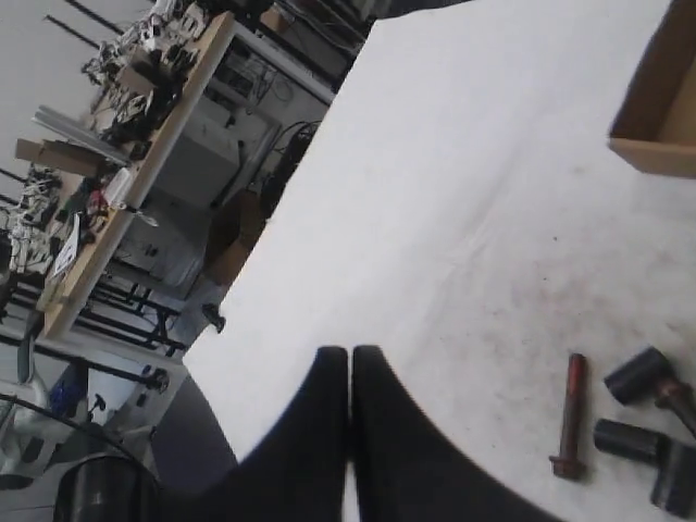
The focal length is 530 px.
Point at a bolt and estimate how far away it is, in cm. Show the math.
Pixel: (568, 415)
Opposite edges: (567, 478), (570, 354)
Apparent size = √((570 - 567)² + (478 - 354)²) = 124 px
Real size ≈ 7.5 cm
Depth = focal length × real size / apparent size = 530 × 7.5 / 124 = 32.1 cm
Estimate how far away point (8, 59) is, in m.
4.123
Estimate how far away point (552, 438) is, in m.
0.336
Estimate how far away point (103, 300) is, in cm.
317.2
